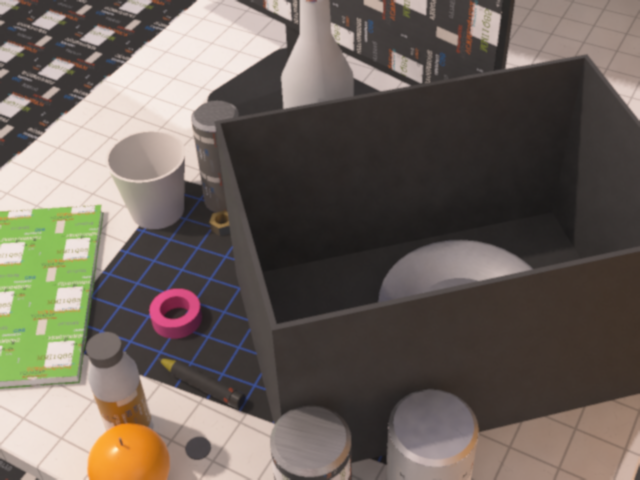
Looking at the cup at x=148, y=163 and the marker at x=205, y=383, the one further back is the cup.
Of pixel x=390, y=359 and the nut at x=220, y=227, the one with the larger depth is the nut at x=220, y=227.
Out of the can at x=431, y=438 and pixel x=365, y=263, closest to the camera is the can at x=431, y=438.
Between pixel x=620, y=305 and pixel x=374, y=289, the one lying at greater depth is pixel x=374, y=289.
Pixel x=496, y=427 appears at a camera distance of 882 mm.
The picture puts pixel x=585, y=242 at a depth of 1007 mm.
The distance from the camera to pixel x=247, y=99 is 1237 mm.
